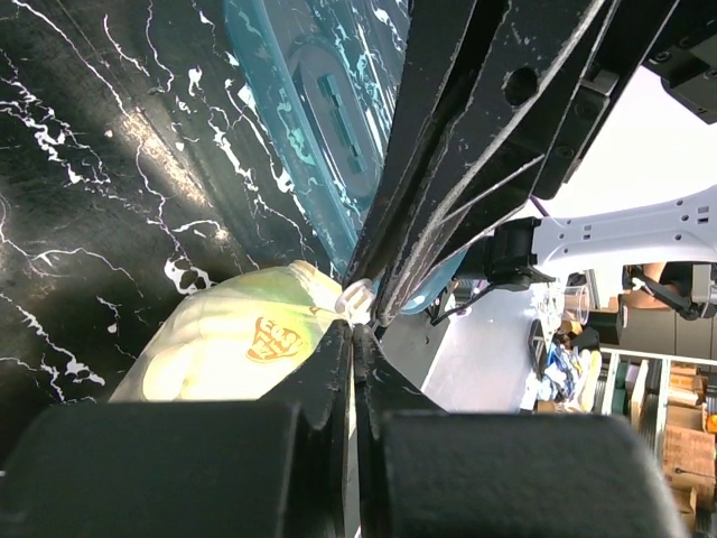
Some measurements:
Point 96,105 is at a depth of 0.273 metres.
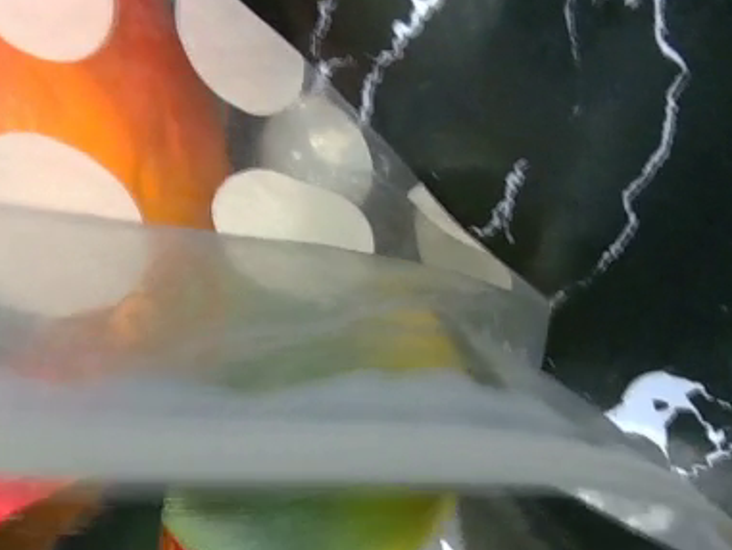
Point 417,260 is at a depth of 0.159 metres.
